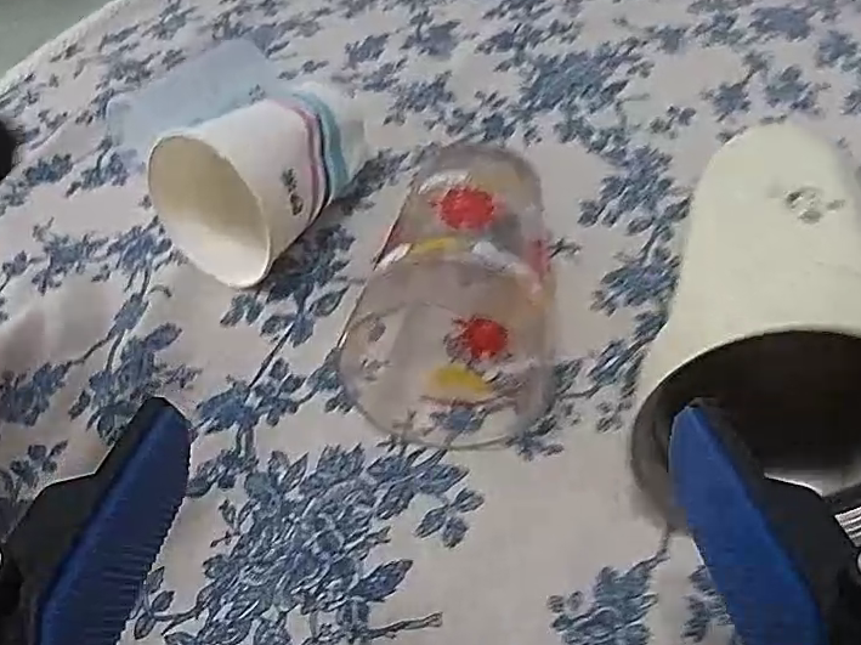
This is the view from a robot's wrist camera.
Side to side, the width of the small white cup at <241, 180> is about 0.06 meters.
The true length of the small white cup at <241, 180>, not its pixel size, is 0.10 meters.
